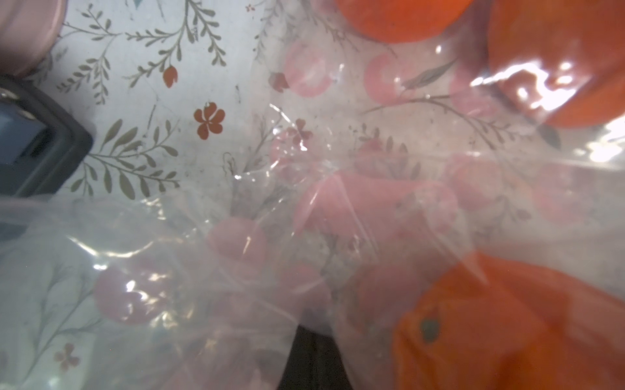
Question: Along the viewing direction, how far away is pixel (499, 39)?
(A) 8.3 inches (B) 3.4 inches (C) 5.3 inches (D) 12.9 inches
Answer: B

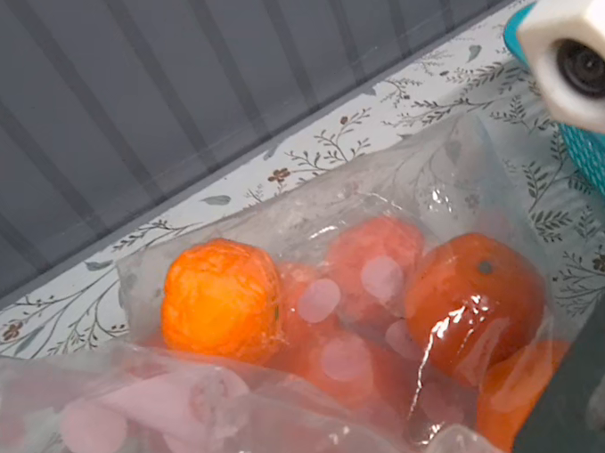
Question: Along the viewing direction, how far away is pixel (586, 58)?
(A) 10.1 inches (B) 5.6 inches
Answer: B

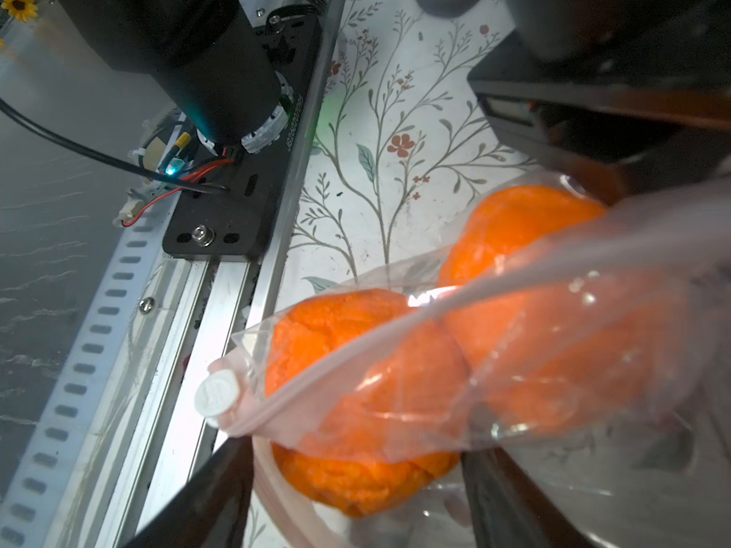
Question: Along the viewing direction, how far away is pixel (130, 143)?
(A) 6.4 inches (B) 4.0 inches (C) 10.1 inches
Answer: C

